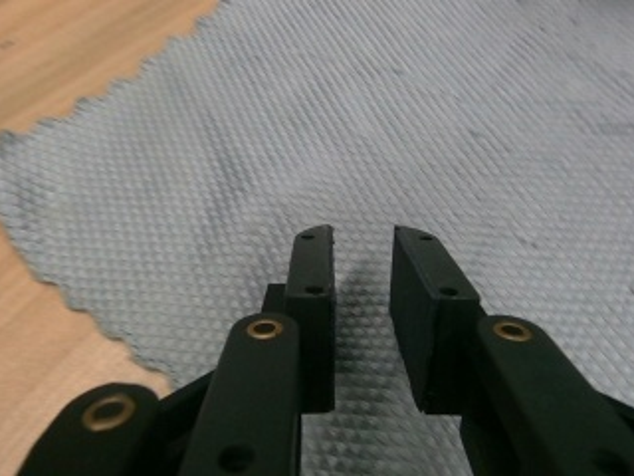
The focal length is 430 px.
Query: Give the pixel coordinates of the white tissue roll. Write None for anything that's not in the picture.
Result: None
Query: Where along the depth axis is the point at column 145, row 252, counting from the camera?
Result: That's 128 millimetres.
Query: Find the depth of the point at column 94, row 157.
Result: Approximately 142 millimetres.
